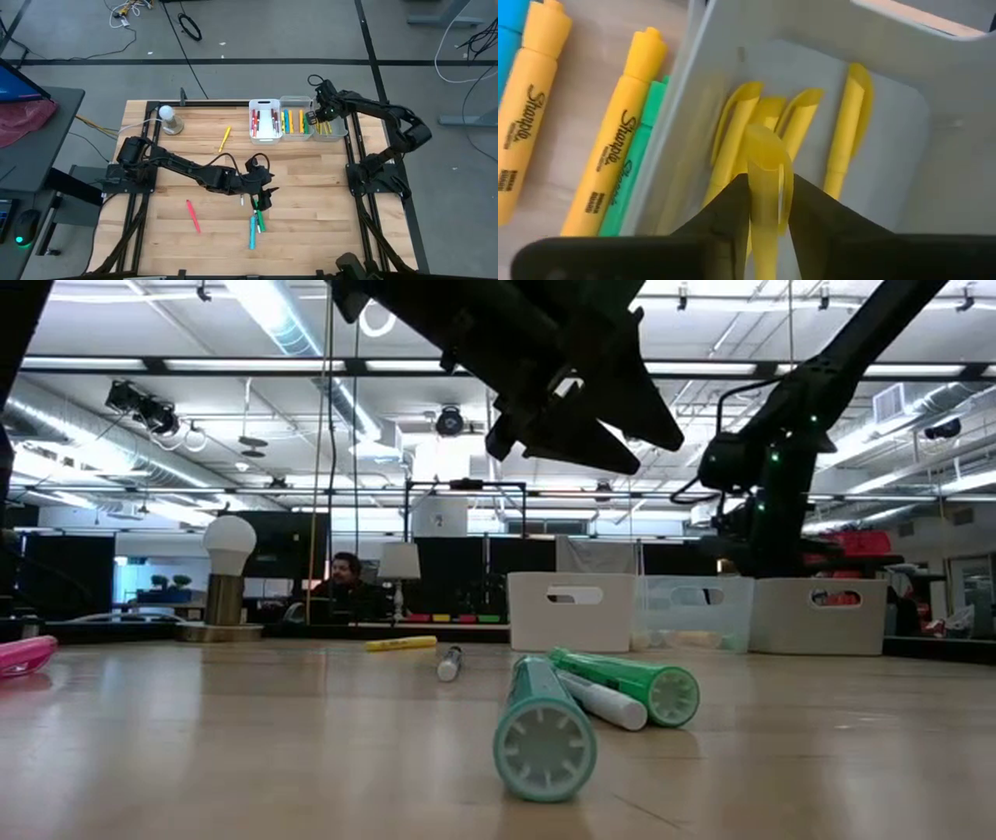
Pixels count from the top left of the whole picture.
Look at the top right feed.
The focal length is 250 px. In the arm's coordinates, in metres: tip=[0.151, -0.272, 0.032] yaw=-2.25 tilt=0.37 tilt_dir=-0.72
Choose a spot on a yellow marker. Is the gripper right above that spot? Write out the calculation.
Yellow marker: pixel (765, 168)
Where the gripper would land: (769, 184)
Error right in the image ~ -0.003 m
Error up in the image ~ 0.009 m
Image right, in the arm's axes = (cos(yaw), sin(yaw)) = (cos(-2.25), sin(-2.25)) = (-0.628, -0.778)
Image up, in the arm's axes = (-sin(yaw), cos(yaw)) = (0.778, -0.628)
Move = error right * image right + error up * image up = -0.003 * (-0.628, -0.778) + 0.009 * (0.778, -0.628) = (0.009, -0.003) m
Goal = tip + move = (0.151, -0.272) + (0.009, -0.003) = (0.160, -0.275) m
Length of the move = sqrt(0.009**2 + (-0.003)**2) = 0.009 m
Lined up (within 0.02 m)? 0.009 < 0.02, so yes
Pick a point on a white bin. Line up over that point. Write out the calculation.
White bin: pixel (902, 116)
Where the gripper would land: (769, 184)
Error right in the image ~ 0.084 m
Error up in the image ~ 0.034 m
Image right, in the arm's axes = (cos(yaw), sin(yaw)) = (cos(-2.25), sin(-2.25)) = (-0.628, -0.778)
Image up, in the arm's axes = (-sin(yaw), cos(yaw)) = (0.778, -0.628)
Move = error right * image right + error up * image up = 0.084 * (-0.628, -0.778) + 0.034 * (0.778, -0.628) = (-0.026, -0.087) m
Goal = tip + move = (0.151, -0.272) + (-0.026, -0.087) = (0.125, -0.359) m
Length of the move = sqrt((-0.026)**2 + (-0.087)**2) = 0.091 m
Already lined up (within 0.02 m)? 0.091 >= 0.02, so no
